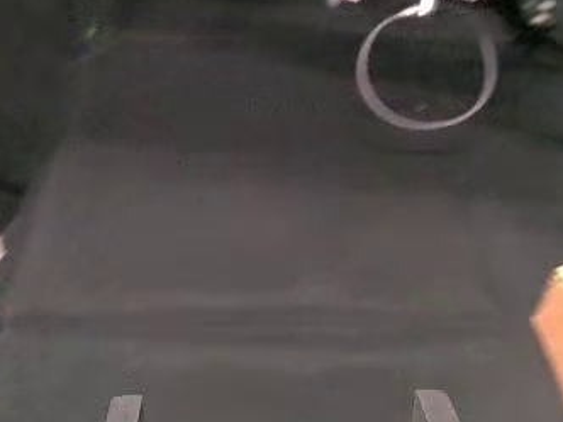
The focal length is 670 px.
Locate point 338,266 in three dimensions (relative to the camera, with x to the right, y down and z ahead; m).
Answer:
(0.030, 0.030, 0.364)

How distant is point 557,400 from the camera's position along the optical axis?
1.046 feet

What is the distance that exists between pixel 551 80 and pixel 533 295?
8.36 inches

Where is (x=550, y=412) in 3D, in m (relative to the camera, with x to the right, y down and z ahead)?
(0.121, 0.091, 0.314)

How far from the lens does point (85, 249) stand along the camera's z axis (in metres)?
0.357

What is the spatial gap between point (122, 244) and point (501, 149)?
0.249 metres

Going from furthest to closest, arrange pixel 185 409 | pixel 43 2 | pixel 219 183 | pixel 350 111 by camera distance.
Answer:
pixel 43 2, pixel 350 111, pixel 219 183, pixel 185 409

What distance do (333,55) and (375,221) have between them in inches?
6.77

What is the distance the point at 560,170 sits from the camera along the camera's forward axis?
1.425ft

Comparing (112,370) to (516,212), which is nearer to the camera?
(112,370)

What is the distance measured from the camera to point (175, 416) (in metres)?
0.296

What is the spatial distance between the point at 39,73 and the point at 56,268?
852 millimetres

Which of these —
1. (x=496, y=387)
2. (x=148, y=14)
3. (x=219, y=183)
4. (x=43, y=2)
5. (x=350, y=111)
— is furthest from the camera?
(x=43, y=2)

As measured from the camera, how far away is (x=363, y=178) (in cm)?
41.5

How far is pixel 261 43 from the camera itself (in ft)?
1.681

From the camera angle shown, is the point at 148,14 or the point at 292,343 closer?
the point at 292,343

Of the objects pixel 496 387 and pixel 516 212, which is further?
pixel 516 212

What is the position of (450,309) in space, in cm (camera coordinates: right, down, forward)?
(8.5, 5.0, 35.0)

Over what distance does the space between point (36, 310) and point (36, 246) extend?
0.143ft

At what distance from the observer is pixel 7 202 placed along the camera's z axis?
1.314m

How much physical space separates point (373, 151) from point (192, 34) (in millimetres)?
182

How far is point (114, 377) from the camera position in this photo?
0.307 meters

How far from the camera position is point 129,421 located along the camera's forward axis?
0.485 ft
